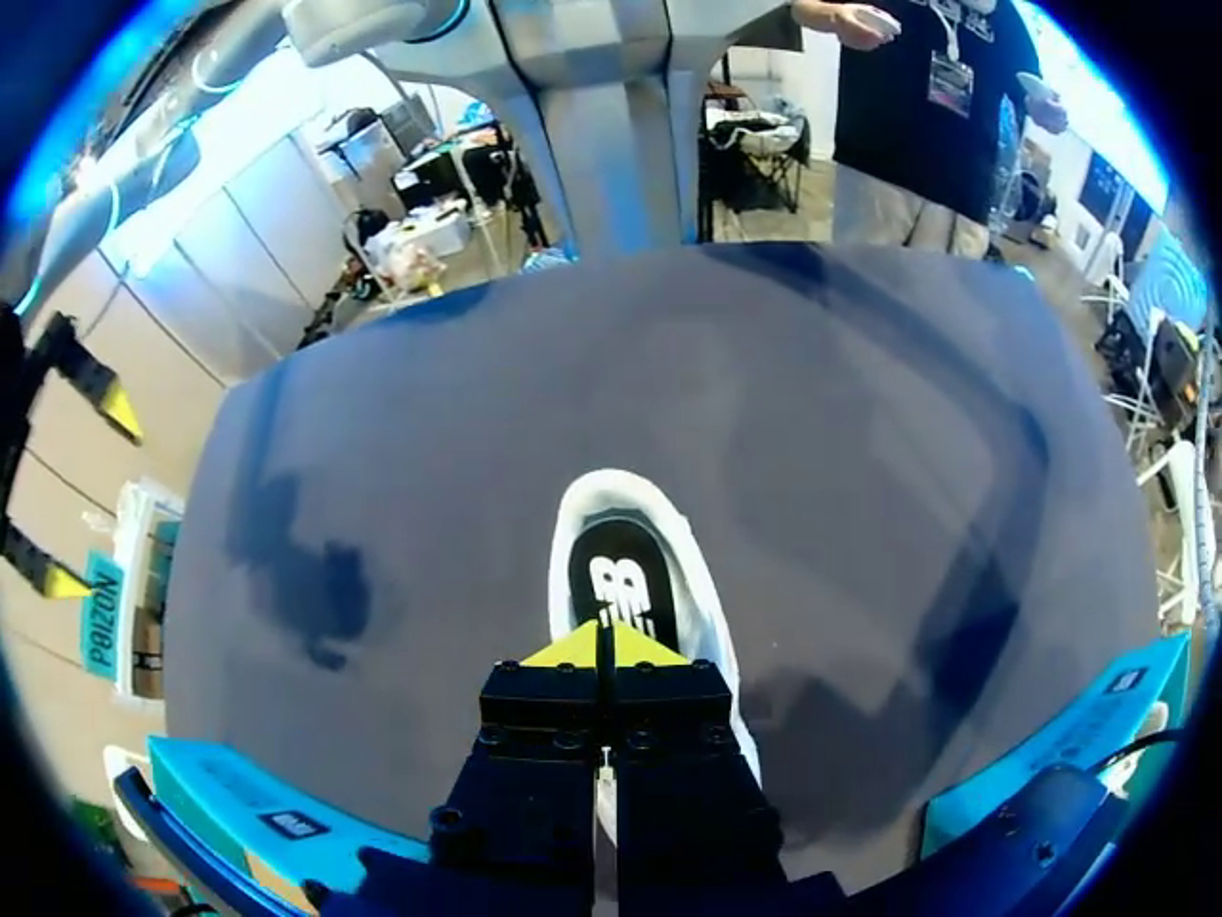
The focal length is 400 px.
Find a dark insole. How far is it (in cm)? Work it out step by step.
Pixel: (617, 562)
Edge pixels: (571, 593), (669, 582)
Size in pixels = √((669 - 571)² + (593 - 582)²) = 99 px
Physical size ≈ 5.6 cm
Depth = focal length · physical size / size in pixels = 400 · 5.6 / 99 = 22.6 cm
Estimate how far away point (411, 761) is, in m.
0.242
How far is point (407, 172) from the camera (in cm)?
172.1
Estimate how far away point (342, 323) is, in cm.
195.2
